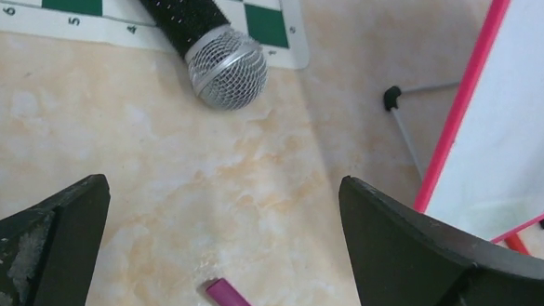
Q: Which way should the camera pan to bring the whiteboard at (519, 161) to the middle of the frame: right or left?
A: Right.
Q: Was the camera aimed too far left to have the whiteboard at (519, 161) centred?
A: Yes.
